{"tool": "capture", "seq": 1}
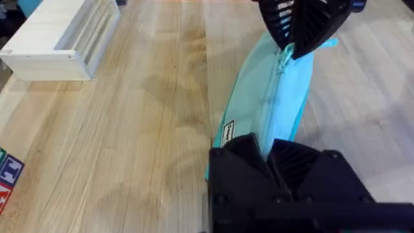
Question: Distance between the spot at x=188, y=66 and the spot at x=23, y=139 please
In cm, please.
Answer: Roughly 24.5 cm

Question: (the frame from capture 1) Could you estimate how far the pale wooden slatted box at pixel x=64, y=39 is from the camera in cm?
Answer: Roughly 35.0 cm

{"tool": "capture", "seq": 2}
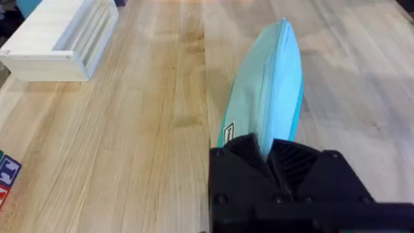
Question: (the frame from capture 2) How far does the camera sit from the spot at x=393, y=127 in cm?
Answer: Roughly 29.4 cm

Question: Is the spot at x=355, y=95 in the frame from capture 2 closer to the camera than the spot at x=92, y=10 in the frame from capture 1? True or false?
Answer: True

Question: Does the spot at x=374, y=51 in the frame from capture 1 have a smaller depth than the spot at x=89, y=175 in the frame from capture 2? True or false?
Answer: False

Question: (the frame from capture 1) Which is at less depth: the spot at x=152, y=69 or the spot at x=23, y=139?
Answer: The spot at x=23, y=139

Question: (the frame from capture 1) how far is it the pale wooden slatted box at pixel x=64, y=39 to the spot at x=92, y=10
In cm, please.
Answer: Roughly 9.1 cm

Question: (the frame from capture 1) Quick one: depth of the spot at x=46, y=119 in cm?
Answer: Roughly 32.4 cm

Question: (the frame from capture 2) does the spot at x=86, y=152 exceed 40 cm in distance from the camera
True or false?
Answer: False

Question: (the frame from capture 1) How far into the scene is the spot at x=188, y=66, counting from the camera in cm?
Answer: Roughly 37.1 cm

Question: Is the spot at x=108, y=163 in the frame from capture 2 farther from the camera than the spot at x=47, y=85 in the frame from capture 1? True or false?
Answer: False

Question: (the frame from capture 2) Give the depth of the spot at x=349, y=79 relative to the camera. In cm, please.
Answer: Roughly 34.4 cm

